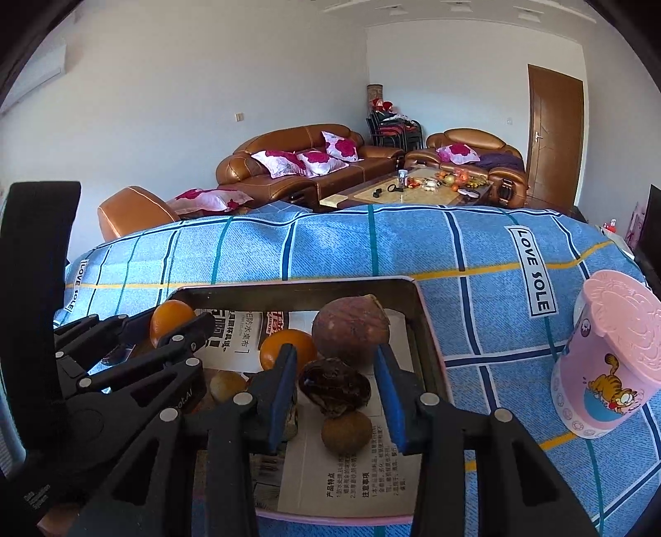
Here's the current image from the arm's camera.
How far from the point at column 437, row 169 is the point at column 477, row 380 in cm? Format: JSON

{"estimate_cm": 294}

what is the distance from camera to the point at column 437, row 169 minus the distance to the point at column 477, row 380
I need it in cm. Format: JSON

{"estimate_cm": 236}

Compute the norm of the vector from the point at column 489, row 363 to the point at column 148, row 179. I need it in cm. Format: JSON

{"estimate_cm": 247}

Give me the range from the camera to the point at column 148, row 179. I need it in cm. Format: JSON

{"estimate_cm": 164}

I want to know how far the point at column 289, row 386 is from the camera. I need it in cm. Format: JSON

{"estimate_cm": 9}

The point at column 489, row 363 is how far from the camera in cm? Format: JSON

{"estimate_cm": 16}

Distance from camera: which is greater, the point at column 202, row 272 or the point at column 278, row 291? Format: JSON

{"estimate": "point at column 202, row 272"}

